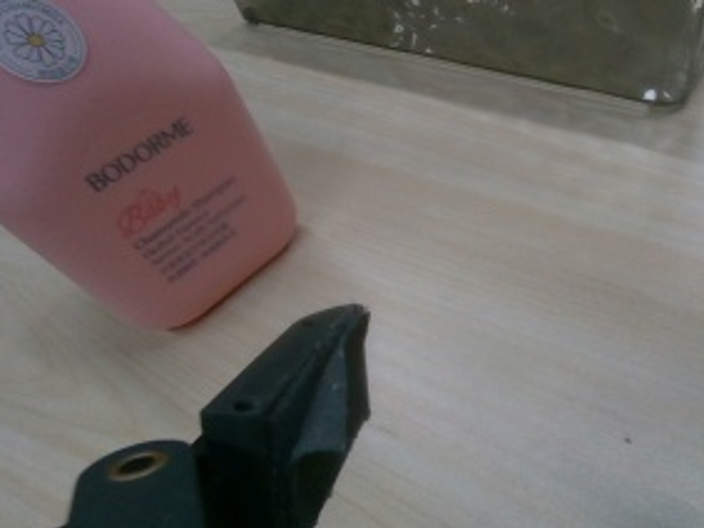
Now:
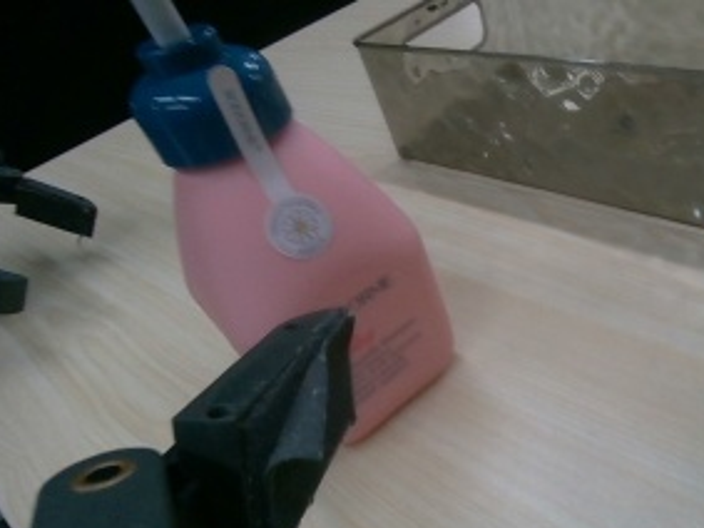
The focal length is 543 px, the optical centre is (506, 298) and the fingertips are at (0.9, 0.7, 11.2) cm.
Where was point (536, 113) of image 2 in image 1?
out of view
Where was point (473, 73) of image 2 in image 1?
out of view
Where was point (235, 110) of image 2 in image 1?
out of view
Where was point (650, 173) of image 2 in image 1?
[517, 27]
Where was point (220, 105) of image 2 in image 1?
out of view
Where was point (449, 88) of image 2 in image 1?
out of view
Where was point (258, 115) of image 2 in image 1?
out of view
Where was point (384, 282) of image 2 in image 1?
[181, 127]
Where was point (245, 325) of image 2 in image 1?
[2, 188]
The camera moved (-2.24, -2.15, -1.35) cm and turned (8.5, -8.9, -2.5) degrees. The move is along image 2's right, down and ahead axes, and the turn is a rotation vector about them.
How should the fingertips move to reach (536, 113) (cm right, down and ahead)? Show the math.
Match in image 1: out of view, so can't triangulate
Depth: about 26.3 cm
Right of the camera = (x - centre x) * depth / focal length = (536 - 506) * 26.3 / 543 = 1.5 cm
Down from the camera = (y - centre y) * depth / focal length = (113 - 298) * 26.3 / 543 = -9.0 cm
From the fingertips = (right, down, depth) - fingertips = (1.5, -9.0, 26.3) - (0.9, 0.7, 11.2) = (0.6, -9.7, 15.1) cm
If I closed now, would that point be between the fingertips? no
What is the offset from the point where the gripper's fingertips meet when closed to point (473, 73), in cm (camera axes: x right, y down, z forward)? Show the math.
Match in image 1: out of view, so can't triangulate
Depth: about 26.8 cm
Right of the camera = (x - centre x) * depth / focal length = (473 - 506) * 26.8 / 543 = -1.6 cm
Down from the camera = (y - centre y) * depth / focal length = (73 - 298) * 26.8 / 543 = -11.1 cm
From the fingertips = (right, down, depth) - fingertips = (-1.6, -11.1, 26.8) - (0.9, 0.7, 11.2) = (-2.5, -11.8, 15.6) cm
If I closed now, would that point be between the fingertips? no
